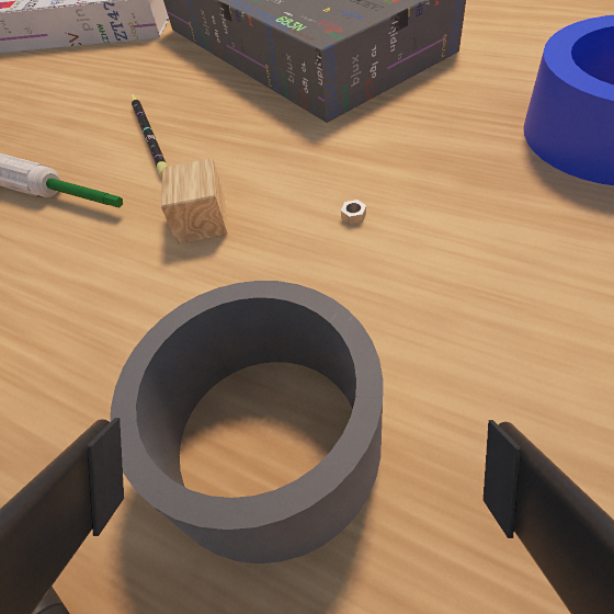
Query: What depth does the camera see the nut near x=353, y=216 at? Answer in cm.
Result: 27.5 centimetres
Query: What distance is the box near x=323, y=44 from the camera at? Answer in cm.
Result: 31.1 centimetres
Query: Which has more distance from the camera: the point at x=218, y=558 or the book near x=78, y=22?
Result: the book near x=78, y=22
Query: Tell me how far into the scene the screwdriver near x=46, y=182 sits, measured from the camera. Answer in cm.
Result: 31.6 centimetres
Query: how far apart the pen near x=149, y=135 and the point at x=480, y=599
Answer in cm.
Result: 33.4 centimetres
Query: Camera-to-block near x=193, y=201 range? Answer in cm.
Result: 26.3 centimetres
